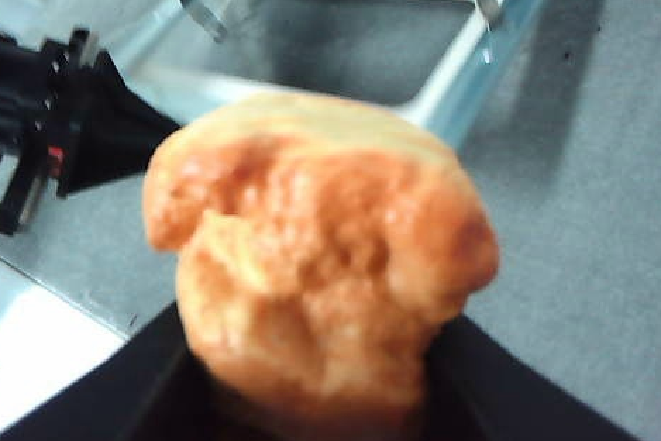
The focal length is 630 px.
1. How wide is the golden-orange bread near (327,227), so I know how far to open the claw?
4.5 cm
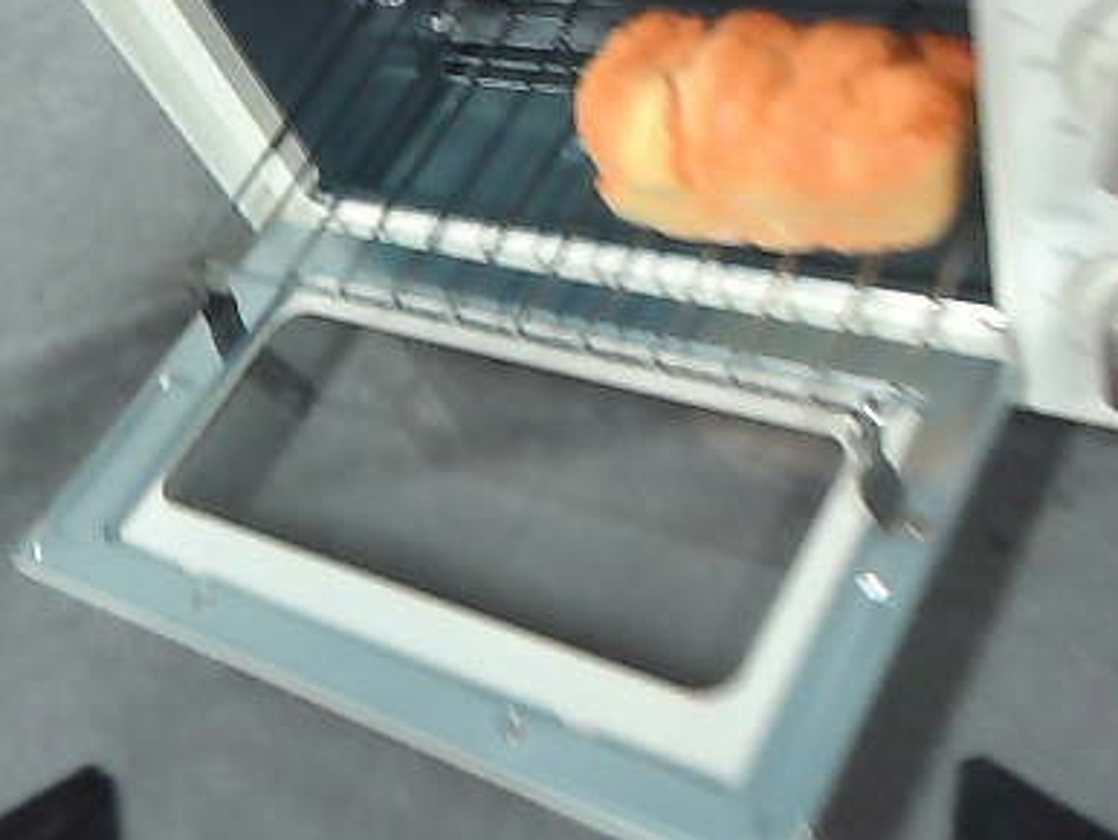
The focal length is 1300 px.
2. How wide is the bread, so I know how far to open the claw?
6.0 cm
